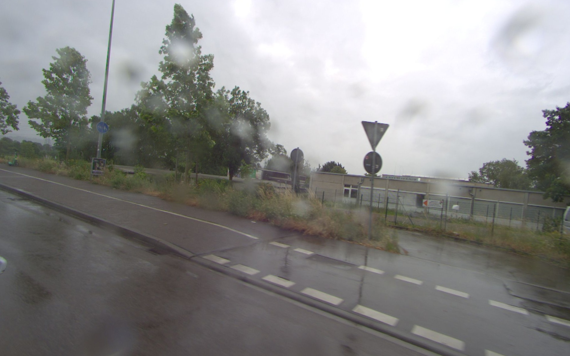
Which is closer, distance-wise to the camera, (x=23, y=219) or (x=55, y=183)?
(x=23, y=219)

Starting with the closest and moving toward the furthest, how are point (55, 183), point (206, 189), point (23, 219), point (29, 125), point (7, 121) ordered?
point (23, 219) < point (206, 189) < point (55, 183) < point (29, 125) < point (7, 121)

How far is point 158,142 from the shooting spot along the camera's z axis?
57.7 m

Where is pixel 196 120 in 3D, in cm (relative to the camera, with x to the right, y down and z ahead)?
(-396, -249, 1338)

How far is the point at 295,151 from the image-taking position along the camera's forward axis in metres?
12.7

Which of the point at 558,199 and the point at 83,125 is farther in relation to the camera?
the point at 558,199

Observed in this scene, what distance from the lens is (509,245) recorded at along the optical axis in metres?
11.6

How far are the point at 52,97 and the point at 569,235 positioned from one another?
85.3 ft

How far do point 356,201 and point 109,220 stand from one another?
3627 cm

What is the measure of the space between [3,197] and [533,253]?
17.8 meters

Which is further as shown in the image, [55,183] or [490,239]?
[55,183]

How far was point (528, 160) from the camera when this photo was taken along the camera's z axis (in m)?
44.4

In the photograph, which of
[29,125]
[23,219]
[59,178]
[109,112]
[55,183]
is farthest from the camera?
[109,112]

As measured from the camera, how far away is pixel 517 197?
3223 centimetres

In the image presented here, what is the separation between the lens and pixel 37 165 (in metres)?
20.2

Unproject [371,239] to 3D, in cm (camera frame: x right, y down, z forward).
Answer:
(256, 176, 878)

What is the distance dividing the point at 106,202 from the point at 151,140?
180 feet

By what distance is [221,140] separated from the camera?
43283mm

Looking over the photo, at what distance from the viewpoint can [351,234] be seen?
8289mm

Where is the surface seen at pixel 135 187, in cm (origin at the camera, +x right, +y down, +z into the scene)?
(-690, 40, 1365)

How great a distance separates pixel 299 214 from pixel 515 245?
891cm

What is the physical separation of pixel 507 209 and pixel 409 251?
107 feet

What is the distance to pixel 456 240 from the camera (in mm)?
13167
